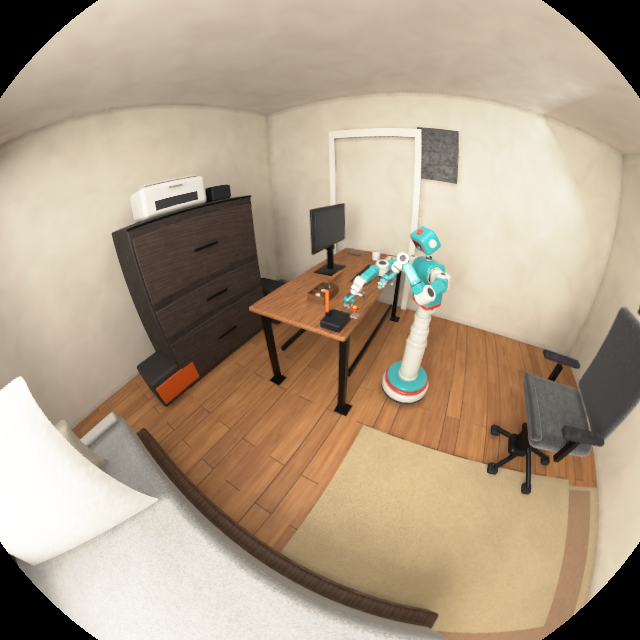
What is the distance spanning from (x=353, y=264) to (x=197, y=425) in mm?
2040

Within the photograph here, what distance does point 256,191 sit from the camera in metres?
2.831

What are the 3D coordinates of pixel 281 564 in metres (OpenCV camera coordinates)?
(-0.182, 1.154, 0.664)

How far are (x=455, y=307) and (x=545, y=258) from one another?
131.8 centimetres

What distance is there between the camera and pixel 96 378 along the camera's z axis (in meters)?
1.540

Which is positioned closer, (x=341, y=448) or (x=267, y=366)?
(x=341, y=448)

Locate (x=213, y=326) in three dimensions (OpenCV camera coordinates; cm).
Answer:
(-96.6, 5.9, 198.1)

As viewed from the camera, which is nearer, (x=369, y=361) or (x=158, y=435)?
(x=158, y=435)

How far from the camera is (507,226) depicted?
179.0cm

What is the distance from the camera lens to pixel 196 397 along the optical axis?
1817 mm

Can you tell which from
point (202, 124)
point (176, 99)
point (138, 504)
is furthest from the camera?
point (202, 124)

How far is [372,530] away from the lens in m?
0.932

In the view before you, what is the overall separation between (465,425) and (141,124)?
3.915 metres

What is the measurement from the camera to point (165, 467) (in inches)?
41.26

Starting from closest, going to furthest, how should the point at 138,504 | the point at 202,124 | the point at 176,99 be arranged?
the point at 138,504, the point at 176,99, the point at 202,124

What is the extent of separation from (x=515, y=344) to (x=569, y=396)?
1571 mm

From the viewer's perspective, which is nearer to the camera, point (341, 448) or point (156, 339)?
point (341, 448)

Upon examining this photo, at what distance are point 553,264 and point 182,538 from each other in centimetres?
365.1

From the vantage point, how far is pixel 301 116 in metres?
2.241

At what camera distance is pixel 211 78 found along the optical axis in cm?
107.4

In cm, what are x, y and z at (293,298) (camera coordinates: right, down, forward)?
(-19.4, -15.7, 170.5)

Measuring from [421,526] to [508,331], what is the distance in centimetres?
249.8

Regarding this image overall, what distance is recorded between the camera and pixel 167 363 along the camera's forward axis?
67.78 inches
